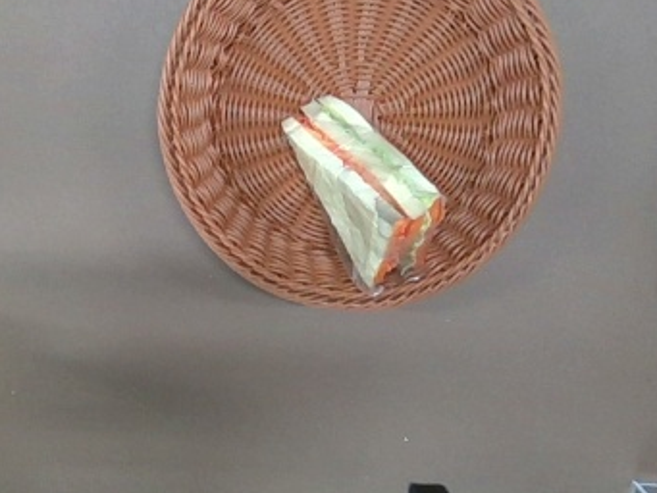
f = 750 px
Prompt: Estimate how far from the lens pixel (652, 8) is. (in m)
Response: 0.604 metres or so.

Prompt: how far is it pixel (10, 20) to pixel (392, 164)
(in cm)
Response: The distance is about 32.3 centimetres.

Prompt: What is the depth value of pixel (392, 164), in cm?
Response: About 51.9 centimetres.

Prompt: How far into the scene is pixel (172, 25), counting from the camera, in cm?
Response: The depth is 58.0 centimetres.

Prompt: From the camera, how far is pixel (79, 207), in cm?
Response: Depth: 60.3 centimetres.

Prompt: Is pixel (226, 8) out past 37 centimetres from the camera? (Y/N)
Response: Y

